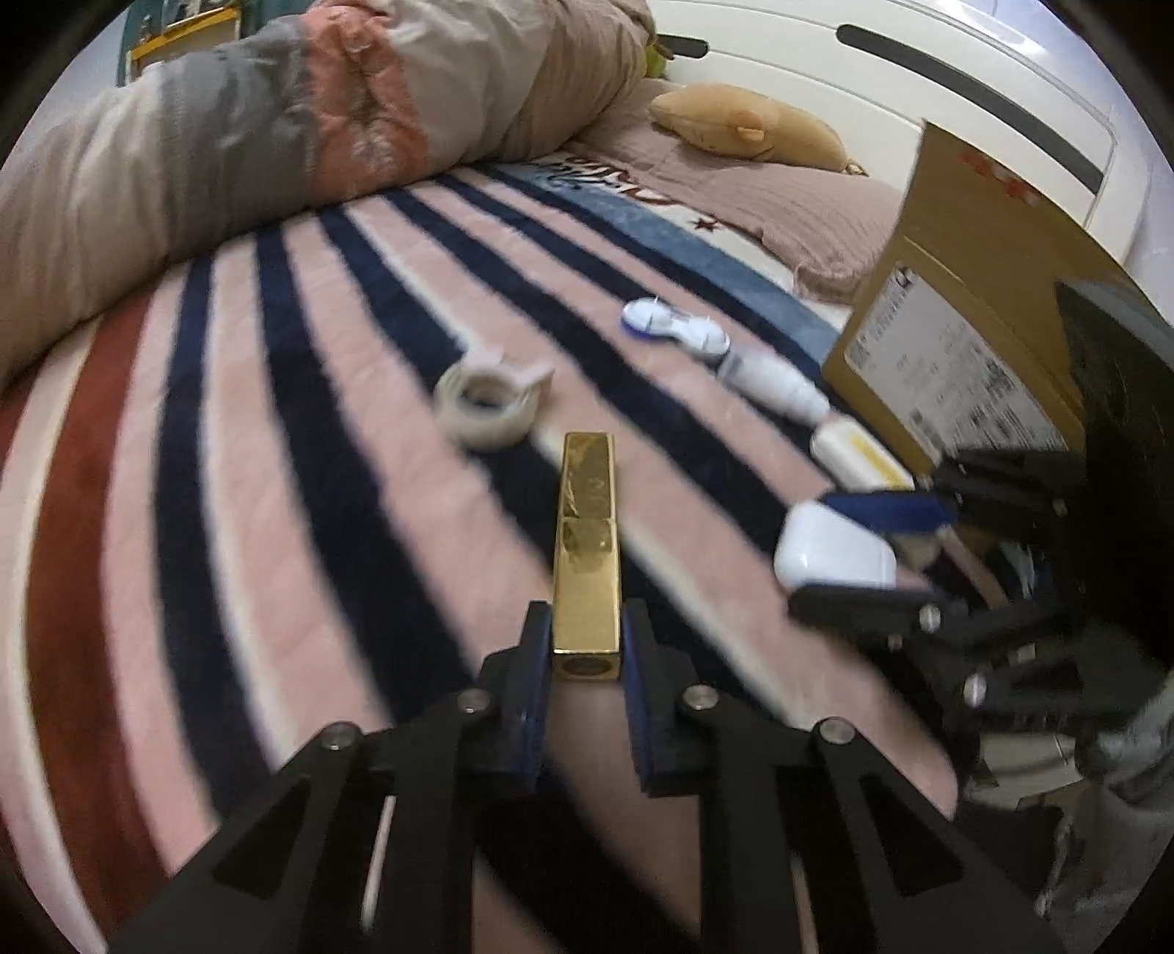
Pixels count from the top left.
Seen in the photo, is the white bottle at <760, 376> positioned left or right of the cardboard box at <952, 349>?
1) left
2) right
1
Compared with the gold bar-shaped block at <588, 541>, is the white bottle farther from the camera or closer to it?
1) farther
2) closer
1
Direction check: does moving the gold bar-shaped block at <588, 541> to the cardboard box at <952, 349> mean going left or right in the image?
1) left
2) right
2
